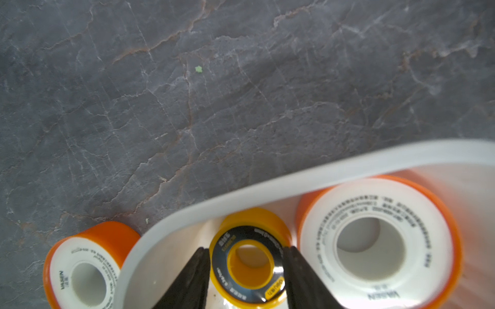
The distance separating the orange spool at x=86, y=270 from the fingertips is 13.7 centimetres.
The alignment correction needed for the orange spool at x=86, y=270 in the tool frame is 12.6 centimetres left and 4.9 centimetres down.
